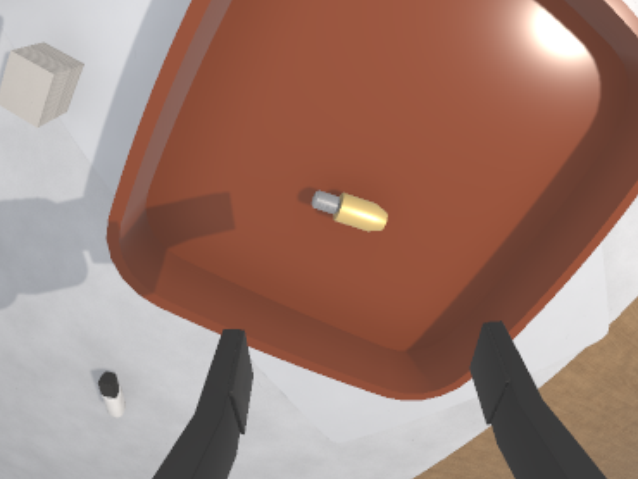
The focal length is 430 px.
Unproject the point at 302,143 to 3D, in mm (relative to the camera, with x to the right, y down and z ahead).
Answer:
(-8, -49, 216)

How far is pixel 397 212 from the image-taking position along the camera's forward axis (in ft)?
0.774

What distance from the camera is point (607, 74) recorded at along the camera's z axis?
0.189 metres

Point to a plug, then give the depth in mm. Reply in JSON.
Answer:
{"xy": [352, 211], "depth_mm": 219}

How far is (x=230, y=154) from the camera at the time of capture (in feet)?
0.718

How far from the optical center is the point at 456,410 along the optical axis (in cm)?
33.8

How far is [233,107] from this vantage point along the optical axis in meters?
0.206

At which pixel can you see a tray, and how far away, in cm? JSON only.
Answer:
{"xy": [394, 104], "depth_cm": 20.5}

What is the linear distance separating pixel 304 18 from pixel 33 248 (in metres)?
0.237

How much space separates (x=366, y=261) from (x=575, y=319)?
0.584 feet

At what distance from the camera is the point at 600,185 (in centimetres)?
20.5

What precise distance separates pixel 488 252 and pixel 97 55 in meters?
0.253

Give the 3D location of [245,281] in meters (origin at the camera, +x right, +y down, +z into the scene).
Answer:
(-0.045, 0.026, 0.261)

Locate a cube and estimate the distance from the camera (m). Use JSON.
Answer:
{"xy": [38, 83], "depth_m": 0.169}

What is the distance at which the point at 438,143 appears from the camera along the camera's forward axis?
0.705 feet

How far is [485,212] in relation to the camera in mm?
235
